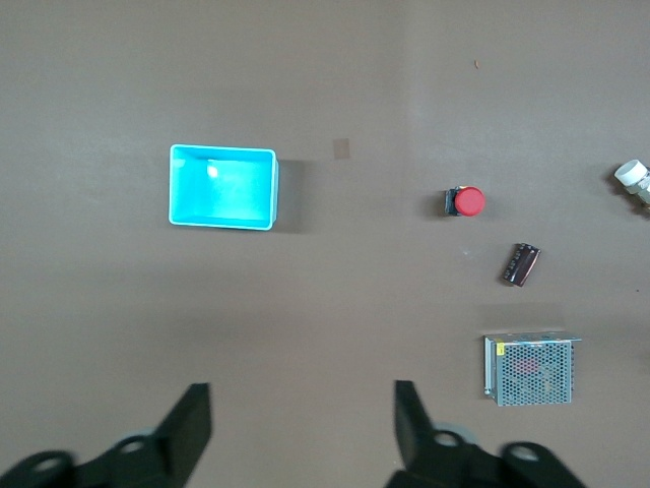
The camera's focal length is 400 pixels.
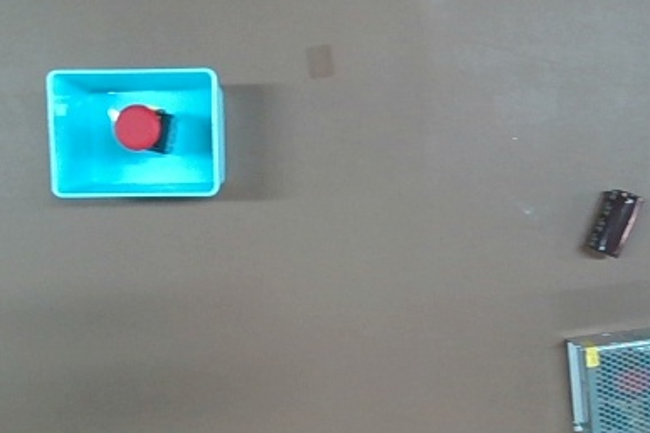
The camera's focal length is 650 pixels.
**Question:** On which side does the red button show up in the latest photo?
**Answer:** left

